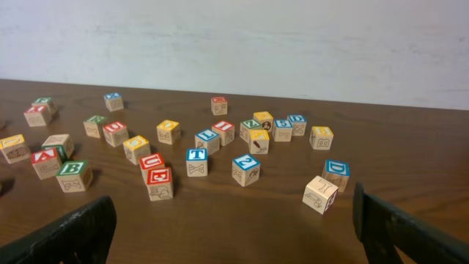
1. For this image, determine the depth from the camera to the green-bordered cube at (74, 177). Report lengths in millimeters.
Approx. 309 mm
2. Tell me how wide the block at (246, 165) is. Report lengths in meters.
Approx. 0.039 m
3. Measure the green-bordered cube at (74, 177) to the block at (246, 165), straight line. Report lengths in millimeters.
Approx. 228 mm
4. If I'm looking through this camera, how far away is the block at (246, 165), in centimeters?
Approx. 33.3 cm
